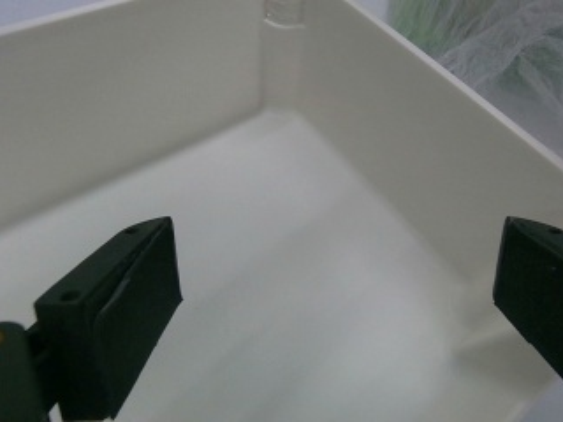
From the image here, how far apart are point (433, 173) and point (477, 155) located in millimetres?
24

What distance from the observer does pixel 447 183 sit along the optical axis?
16.4 cm

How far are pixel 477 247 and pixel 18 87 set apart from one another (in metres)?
0.200

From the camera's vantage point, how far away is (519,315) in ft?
0.269

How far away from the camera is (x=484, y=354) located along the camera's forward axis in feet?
0.491

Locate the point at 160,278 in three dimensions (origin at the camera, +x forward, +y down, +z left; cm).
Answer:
(8.7, 1.5, 2.7)

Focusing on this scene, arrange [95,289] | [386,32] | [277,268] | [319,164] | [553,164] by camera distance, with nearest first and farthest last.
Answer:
[95,289], [553,164], [386,32], [277,268], [319,164]

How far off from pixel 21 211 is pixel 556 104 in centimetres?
34.3

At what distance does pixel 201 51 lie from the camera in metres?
0.187

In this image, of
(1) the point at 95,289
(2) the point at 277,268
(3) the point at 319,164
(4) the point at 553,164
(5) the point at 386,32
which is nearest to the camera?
(1) the point at 95,289

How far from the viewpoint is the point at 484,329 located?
0.157m

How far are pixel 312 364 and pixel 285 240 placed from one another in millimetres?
60

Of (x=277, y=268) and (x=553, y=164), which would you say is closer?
(x=553, y=164)

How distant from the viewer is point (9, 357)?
58mm

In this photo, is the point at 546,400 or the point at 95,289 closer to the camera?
the point at 95,289

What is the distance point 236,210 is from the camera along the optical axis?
19.8cm

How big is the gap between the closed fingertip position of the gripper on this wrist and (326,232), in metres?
0.082

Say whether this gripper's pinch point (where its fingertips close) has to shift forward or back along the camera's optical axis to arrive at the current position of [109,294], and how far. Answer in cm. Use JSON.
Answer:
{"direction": "back", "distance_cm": 4.4}

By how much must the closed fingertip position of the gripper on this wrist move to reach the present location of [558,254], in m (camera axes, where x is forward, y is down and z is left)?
(-0.039, 0.002, -0.040)

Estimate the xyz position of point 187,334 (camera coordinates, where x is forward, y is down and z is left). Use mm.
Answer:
(164, 53, 40)

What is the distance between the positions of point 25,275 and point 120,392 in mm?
135

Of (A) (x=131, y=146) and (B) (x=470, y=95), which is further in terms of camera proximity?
(A) (x=131, y=146)

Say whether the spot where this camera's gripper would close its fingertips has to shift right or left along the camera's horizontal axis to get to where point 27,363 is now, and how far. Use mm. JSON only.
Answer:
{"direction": "left", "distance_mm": 52}

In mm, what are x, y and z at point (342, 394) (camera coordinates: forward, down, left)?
(154, 75, -25)

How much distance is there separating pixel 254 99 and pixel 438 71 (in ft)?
0.376

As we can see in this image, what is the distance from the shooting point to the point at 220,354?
0.161m

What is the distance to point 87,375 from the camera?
0.064m
